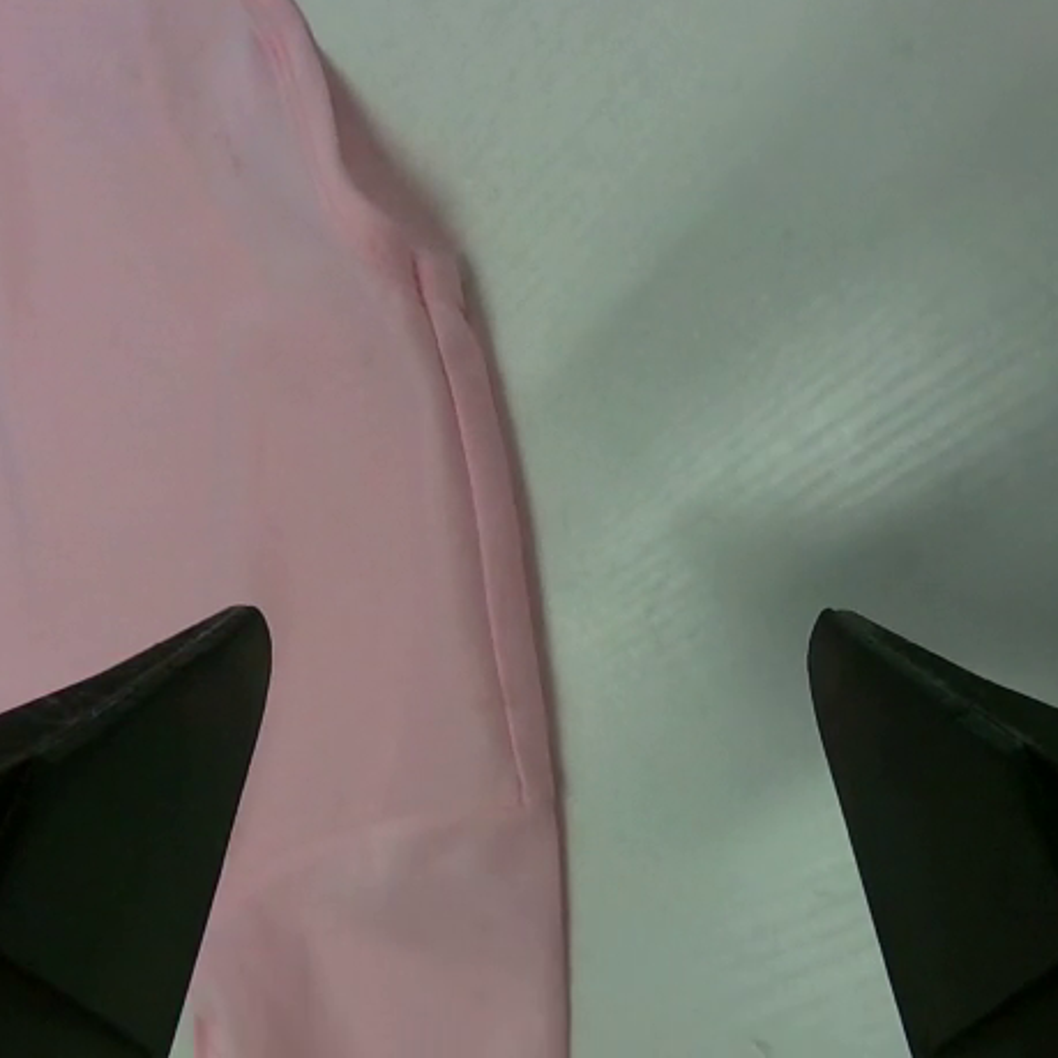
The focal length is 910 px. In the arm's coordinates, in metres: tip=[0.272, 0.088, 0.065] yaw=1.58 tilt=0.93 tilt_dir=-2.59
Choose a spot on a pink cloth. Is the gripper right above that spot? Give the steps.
Pink cloth: pixel (141, 379)
Going straight down, the gripper lands at: (690, 559)
Gap right in the image ≈ -0.200 m
Gap up in the image ≈ 0.041 m
Image right, in the arm's axes = (cos(yaw), sin(yaw)) = (cos(1.58), sin(1.58)) = (-0.009, 1.000)
Image up, in the arm's axes = (-sin(yaw), cos(yaw)) = (-1.000, -0.009)
Move = gap right * image right + gap up * image up = -0.200 * (-0.009, 1.000) + 0.041 * (-1.000, -0.009) = (-0.039, -0.200) m
New position = tip + move = (0.272, 0.088) + (-0.039, -0.200) = (0.233, -0.112) m
Length of the move = sqrt((-0.039)^2 + (-0.200)^2) = 0.204 m
Lined up (within 0.02 m)? 0.204 >= 0.02, so no
